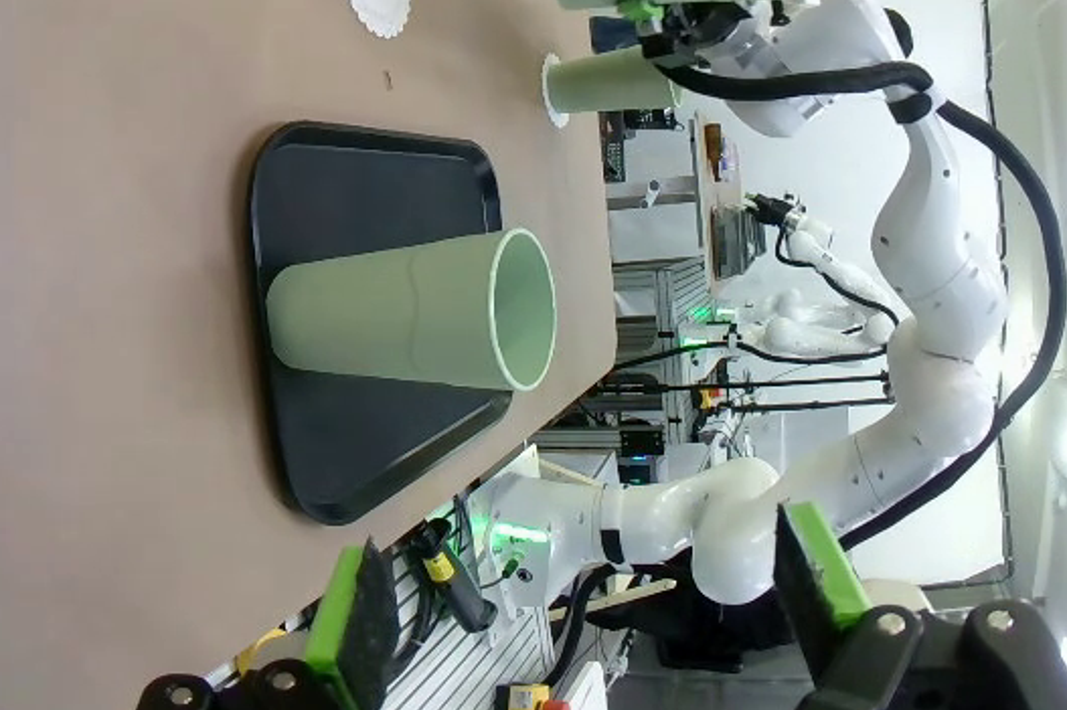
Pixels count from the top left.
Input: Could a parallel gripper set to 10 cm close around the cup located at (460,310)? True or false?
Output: True
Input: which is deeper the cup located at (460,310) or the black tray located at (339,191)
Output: The black tray
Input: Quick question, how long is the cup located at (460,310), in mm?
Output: 170 mm
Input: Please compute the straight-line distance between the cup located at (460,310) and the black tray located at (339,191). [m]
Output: 0.196 m
